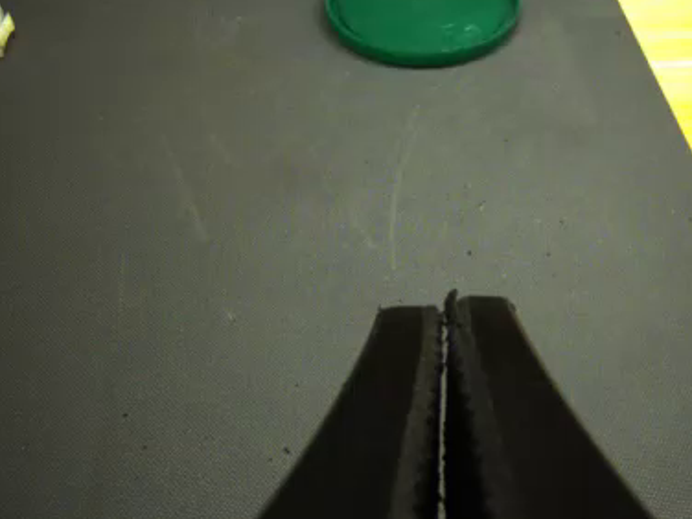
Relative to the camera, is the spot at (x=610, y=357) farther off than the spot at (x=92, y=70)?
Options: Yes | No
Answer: No
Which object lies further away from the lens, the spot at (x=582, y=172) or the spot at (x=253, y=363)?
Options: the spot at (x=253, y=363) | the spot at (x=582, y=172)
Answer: the spot at (x=582, y=172)
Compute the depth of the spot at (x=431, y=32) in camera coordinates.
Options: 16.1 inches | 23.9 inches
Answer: 16.1 inches
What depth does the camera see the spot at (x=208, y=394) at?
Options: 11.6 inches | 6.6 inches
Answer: 11.6 inches
